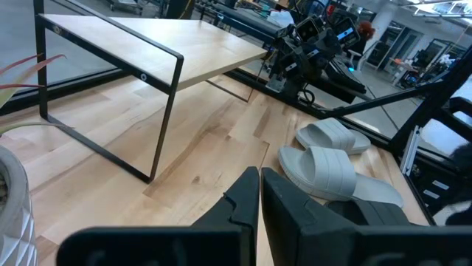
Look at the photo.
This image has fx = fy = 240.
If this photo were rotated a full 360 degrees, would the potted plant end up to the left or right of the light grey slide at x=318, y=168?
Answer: Left.
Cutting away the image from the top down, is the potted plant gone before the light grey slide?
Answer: No.
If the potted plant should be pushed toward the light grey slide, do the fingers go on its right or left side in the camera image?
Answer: Left.
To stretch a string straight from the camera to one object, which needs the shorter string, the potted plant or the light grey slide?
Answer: The potted plant.
